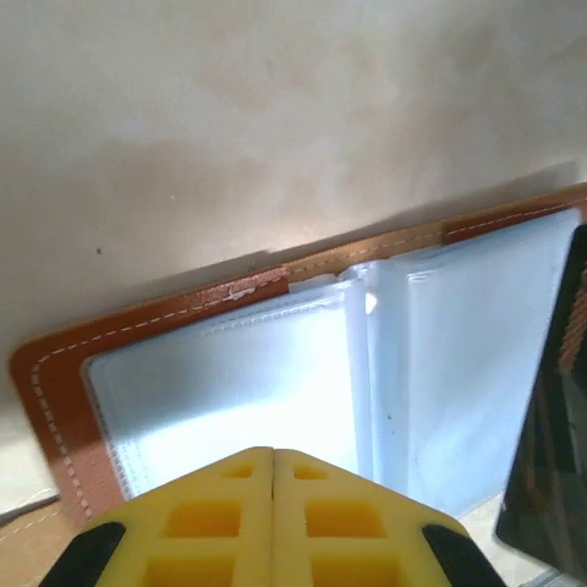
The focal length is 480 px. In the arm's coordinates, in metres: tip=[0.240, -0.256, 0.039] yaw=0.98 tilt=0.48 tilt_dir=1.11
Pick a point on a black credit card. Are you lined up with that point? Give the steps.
Black credit card: at (586, 502)
Where the gripper would land: (238, 423)
Error right in the image ≈ 0.054 m
Error up in the image ≈ -0.006 m
Image right, in the arm's axes = (cos(yaw), sin(yaw)) = (cos(0.98), sin(0.98)) = (0.557, 0.830)
Image up, in the arm's axes = (-sin(yaw), cos(yaw)) = (-0.830, 0.557)
Move = error right × image right + error up × image up = 0.054 × (0.557, 0.830) + (-0.006) × (-0.830, 0.557) = (0.035, 0.041) m
Target = tip + move = (0.240, -0.256) + (0.035, 0.041) = (0.275, -0.215) m
Length of the move = √(0.035² + 0.041²) = 0.054 m
Lined up (within 0.02 m)? 0.054 ≥ 0.02, so no
